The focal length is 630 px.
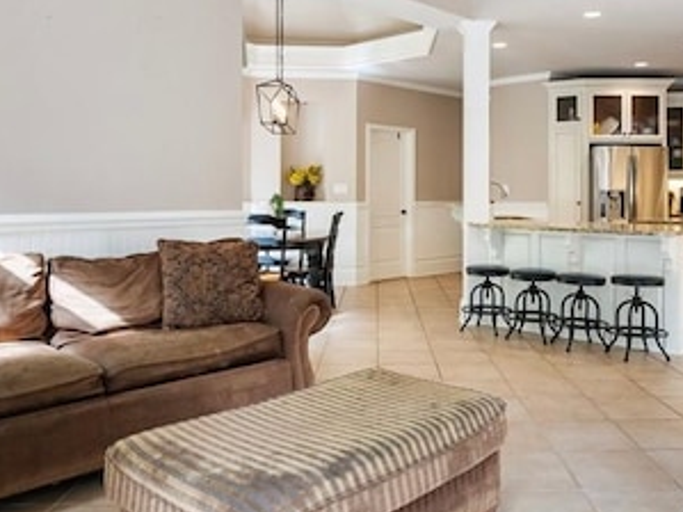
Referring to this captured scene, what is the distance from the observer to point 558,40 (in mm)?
6129

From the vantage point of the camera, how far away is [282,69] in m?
7.88

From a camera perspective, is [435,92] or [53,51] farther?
[435,92]

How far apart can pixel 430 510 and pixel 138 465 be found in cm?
87

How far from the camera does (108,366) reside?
113 inches

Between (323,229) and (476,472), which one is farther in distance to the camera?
(323,229)

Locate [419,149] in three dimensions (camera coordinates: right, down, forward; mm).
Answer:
(1155, -1548, 8842)

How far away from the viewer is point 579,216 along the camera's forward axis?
25.4 feet

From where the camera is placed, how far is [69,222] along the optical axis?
145 inches

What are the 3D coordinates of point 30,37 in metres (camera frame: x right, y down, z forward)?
(-1.61, -1.17, 3.47)

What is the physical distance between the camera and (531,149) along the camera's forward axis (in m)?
8.31

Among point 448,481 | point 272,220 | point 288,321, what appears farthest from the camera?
point 272,220

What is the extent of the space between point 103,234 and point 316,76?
15.7ft

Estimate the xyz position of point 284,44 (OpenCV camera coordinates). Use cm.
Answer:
(-67, -270, 790)

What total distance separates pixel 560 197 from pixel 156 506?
7133 mm

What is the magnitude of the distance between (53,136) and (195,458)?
2461mm

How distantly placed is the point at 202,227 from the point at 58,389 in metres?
1.69

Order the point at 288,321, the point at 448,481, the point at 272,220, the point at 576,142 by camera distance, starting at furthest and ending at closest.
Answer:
the point at 576,142 > the point at 272,220 > the point at 288,321 > the point at 448,481

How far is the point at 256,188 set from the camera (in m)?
8.03

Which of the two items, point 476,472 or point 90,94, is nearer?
point 476,472

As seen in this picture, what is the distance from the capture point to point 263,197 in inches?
316

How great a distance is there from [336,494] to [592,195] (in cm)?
693

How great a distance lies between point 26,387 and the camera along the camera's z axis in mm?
2630
